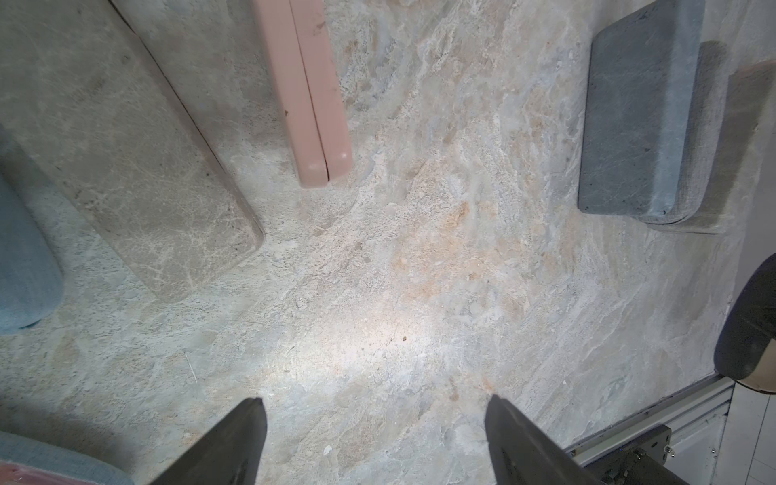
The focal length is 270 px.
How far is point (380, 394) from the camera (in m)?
0.251
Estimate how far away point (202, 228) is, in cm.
15.2
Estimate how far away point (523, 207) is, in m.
0.267
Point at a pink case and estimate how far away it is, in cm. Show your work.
Pixel: (292, 21)
Opposite edges: (277, 96), (338, 80)
Apparent span = √((338 - 277)² + (96 - 80)²) = 63 px
Real span ≈ 2.9 cm
Depth = focal length × real span / apparent span = 270 × 2.9 / 63 = 12.4 cm
